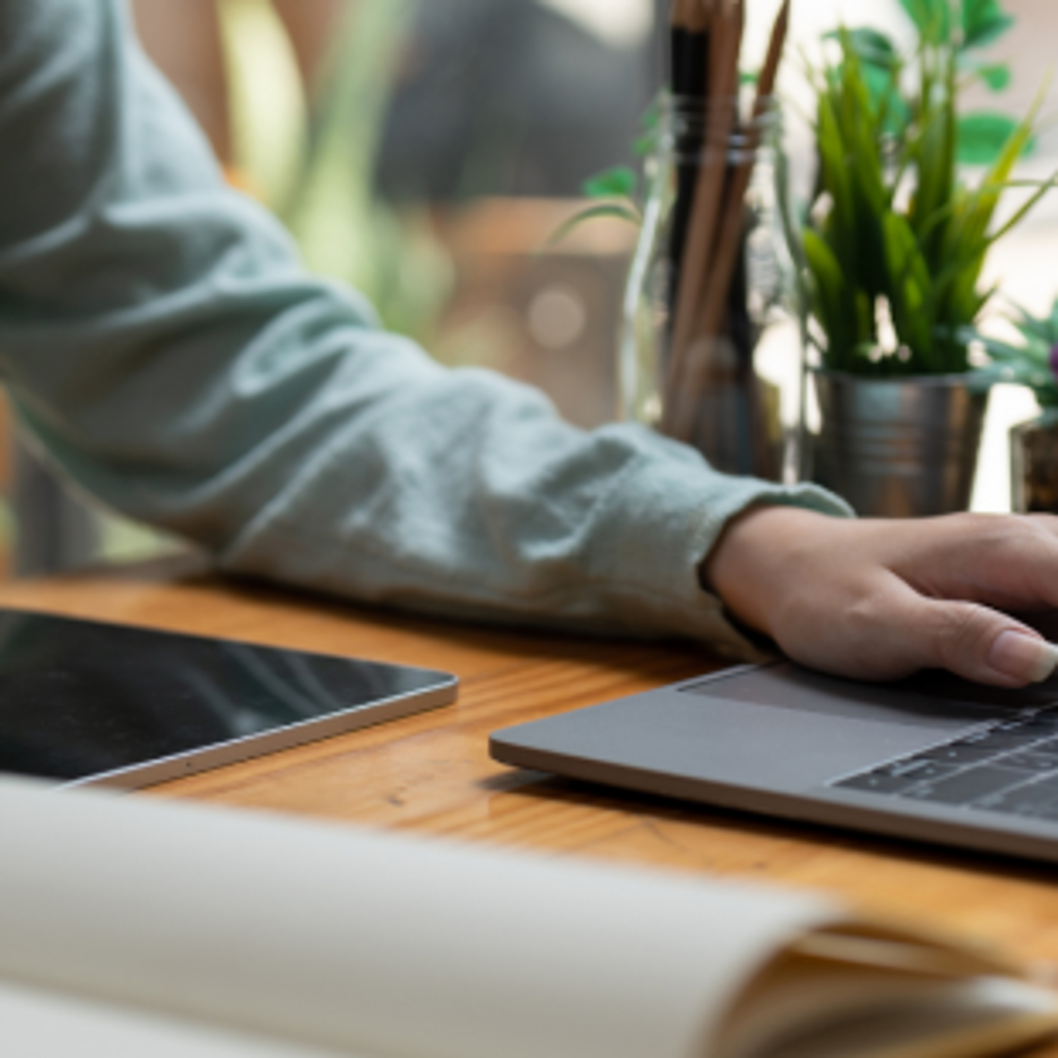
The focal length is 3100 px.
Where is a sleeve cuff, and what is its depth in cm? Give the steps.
Pixel: (690, 540)
Opposite edges: (690, 449), (700, 642)
Size in pixels = sqrt((700 - 690)^2 + (642 - 449)^2) = 193 px
Actual size: about 7.4 cm
Depth = focal length * actual size / size in pixels = 3100 * 7.4 / 193 = 118.9 cm
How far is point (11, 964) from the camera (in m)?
0.78
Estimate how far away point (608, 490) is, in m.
1.22
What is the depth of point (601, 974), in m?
0.72
